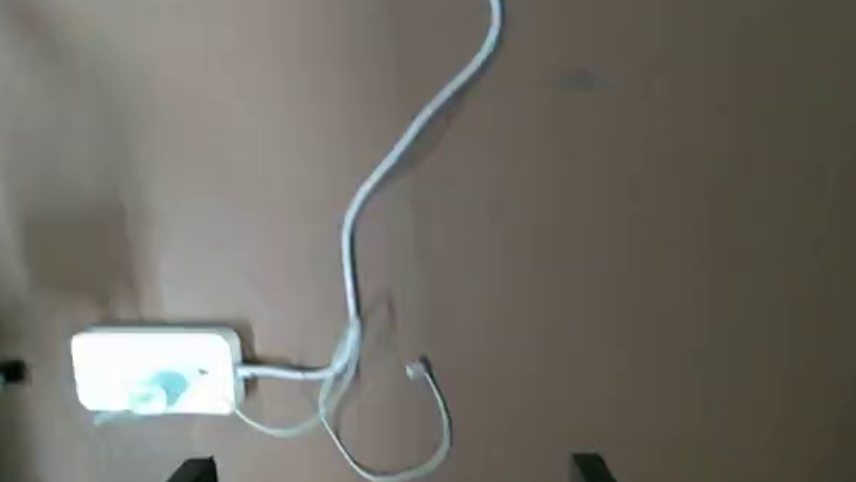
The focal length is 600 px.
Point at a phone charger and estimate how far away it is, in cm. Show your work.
Position in the image: (144, 371)
Endpoints: (157, 326), (157, 414)
Size in pixels = 414 − 326 = 88 px
True size ≈ 9.7 cm
Depth = focal length × true size ÷ size in pixels = 600 × 9.7 ÷ 88 = 66.1 cm
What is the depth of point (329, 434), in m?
0.661
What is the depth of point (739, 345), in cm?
59.8
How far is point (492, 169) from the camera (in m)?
0.596
